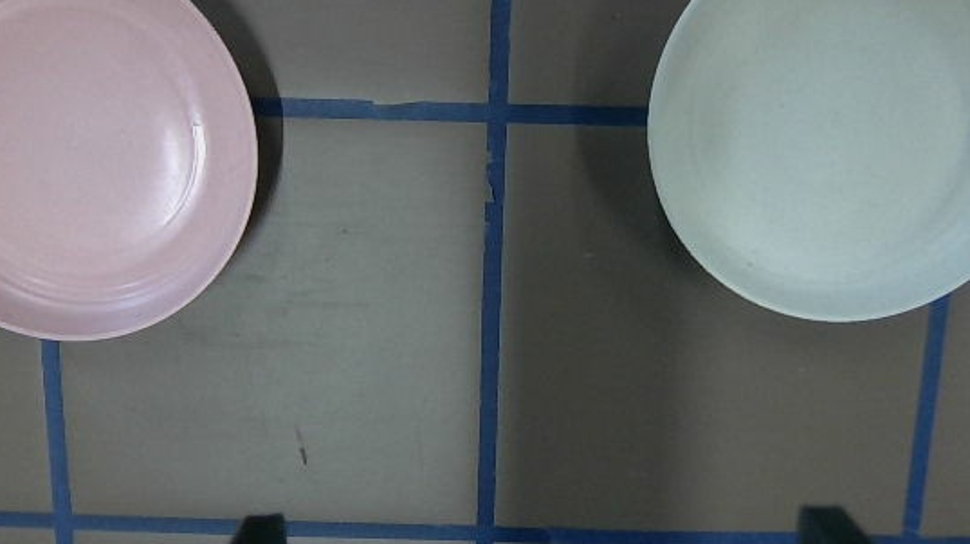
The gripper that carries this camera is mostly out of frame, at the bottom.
### I need the offset from my fingertips to the pink plate near x=67, y=137 along my own left/right, up/down and forward/back axes.
left 22.7 cm / up 7.4 cm / forward 28.7 cm

### how about the cream plate near x=846, y=110, up or down from the gripper axis in the gripper cam?
up

### sideways offset the cream plate near x=846, y=110 vs gripper
right 17.6 cm

